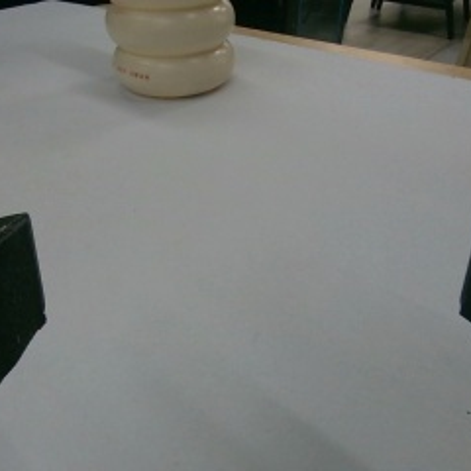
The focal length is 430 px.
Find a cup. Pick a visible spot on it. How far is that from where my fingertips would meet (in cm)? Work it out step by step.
Where the fingertips would meet: pixel (254, 260), depth ≈ 11.2 cm
Cup: pixel (167, 40), depth ≈ 31.2 cm
Forward = object depth - fingertip depth = 31.2 - 11.2 = 20.0 cm
Right of the fingertips ≈ -4.8 cm
Down from the fingertips ≈ -14.9 cm
Straight-line distance = √(forward² + right² + down²) = √(20.0² + (-4.8)² + (-14.9)²) = 25.4 cm
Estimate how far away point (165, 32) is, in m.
0.31
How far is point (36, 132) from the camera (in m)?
0.30
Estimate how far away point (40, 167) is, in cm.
26.6
